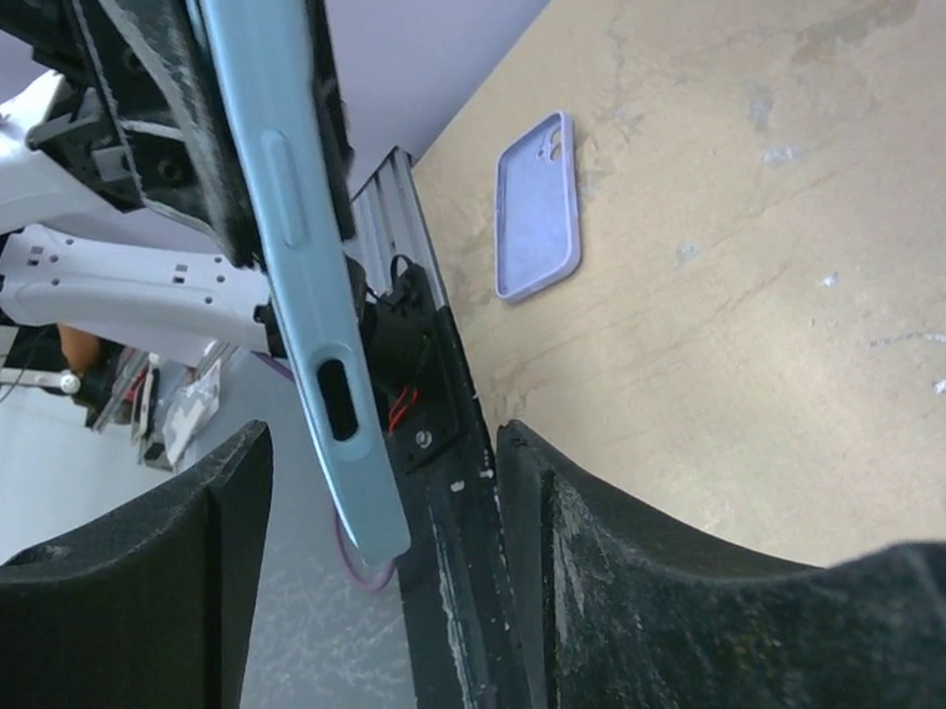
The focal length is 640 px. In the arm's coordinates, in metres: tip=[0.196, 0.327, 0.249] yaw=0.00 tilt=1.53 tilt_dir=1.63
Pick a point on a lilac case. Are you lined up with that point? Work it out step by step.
Lilac case: at (538, 206)
Where the gripper would land if lowered straight down: (831, 593)
Error right in the picture ≈ -0.095 m
Error up in the picture ≈ 0.314 m
Picture right, in the arm's axes = (cos(yaw), sin(yaw)) = (cos(0.00), sin(0.00)) = (1.000, 0.000)
Picture up, in the arm's axes = (-sin(yaw), cos(yaw)) = (0.000, 1.000)
Move = error right * picture right + error up * picture up = -0.095 * (1.000, 0.000) + 0.314 * (0.000, 1.000) = (-0.095, 0.314) m
New position = tip + move = (0.196, 0.327) + (-0.095, 0.314) = (0.101, 0.641) m
Length of the move = sqrt((-0.095)^2 + 0.314^2) = 0.328 m
Lined up (within 0.02 m)? 0.328 >= 0.02, so no
